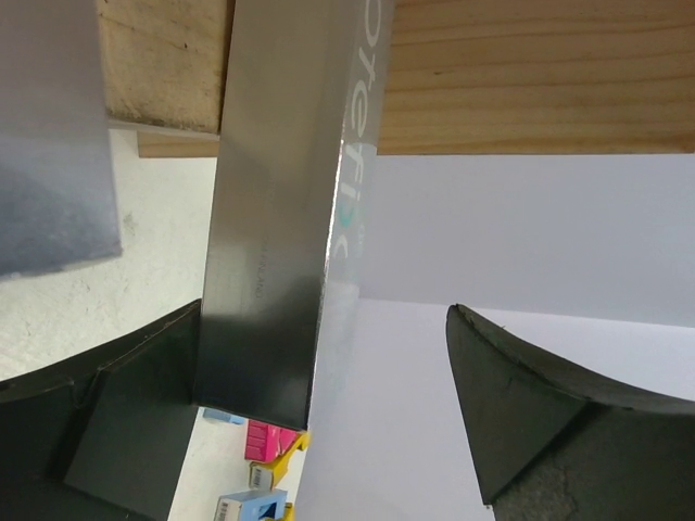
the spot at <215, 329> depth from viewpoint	0.121 m
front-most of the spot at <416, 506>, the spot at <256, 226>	the spot at <256, 226>
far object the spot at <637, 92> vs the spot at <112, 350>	the spot at <637, 92>
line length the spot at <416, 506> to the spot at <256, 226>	0.836 m
